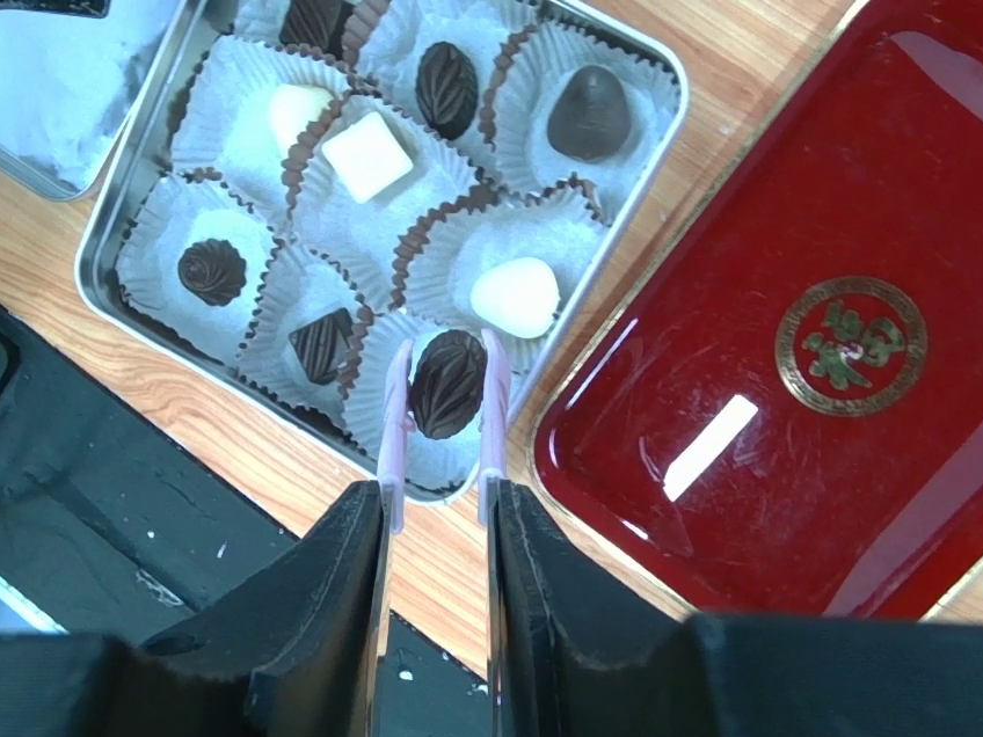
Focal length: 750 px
> which way should the glossy red tray at (900,328) move sideways to be horizontally centered in the image? select one please.
A. left B. right
A
> Is the dark ribbed chocolate at (446,88) to the right of the glossy red tray at (900,328) or to the left of it, in the image?
A. left B. right
A
> The dark oval chocolate at (590,119) is the target. Which way does the glossy red tray at (900,328) have to move in the image to reach it, right or left?
A. right B. left
B
> With fingers that open to 6.3 centimeters, is the dark oval chocolate at (590,119) narrow enough for the gripper to close around it?
A. Yes B. No
A
> To reach the glossy red tray at (900,328), does the crinkled white paper cup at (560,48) need to go left or right, judging by the image?
A. right B. left
A
